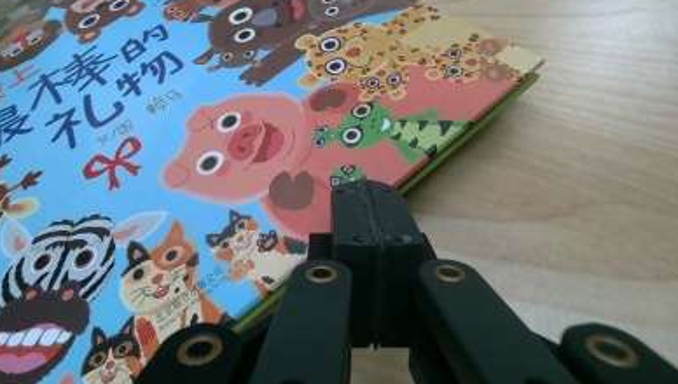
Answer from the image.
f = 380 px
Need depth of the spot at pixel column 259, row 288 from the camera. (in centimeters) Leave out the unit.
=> 8.7
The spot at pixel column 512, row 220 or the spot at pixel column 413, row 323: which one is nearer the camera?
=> spot at pixel column 413, row 323
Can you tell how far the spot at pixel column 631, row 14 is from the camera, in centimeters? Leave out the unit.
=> 15.4
